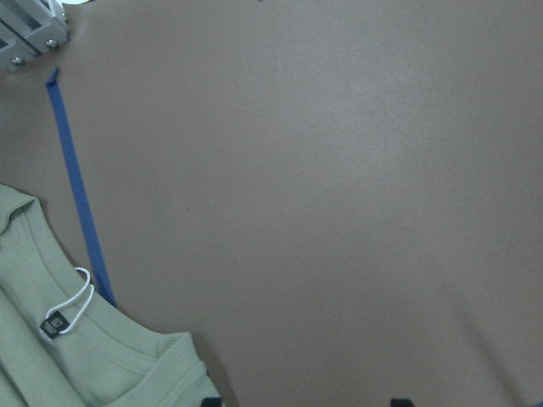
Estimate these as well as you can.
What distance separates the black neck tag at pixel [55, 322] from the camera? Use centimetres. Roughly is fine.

About 27 cm

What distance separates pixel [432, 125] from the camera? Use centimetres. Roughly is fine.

About 25 cm

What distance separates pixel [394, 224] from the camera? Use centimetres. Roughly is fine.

About 24 cm

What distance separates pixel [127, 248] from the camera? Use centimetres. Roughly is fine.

About 27 cm

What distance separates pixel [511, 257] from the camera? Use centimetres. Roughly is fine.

About 22 cm

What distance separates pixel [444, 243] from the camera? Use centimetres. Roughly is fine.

About 23 cm

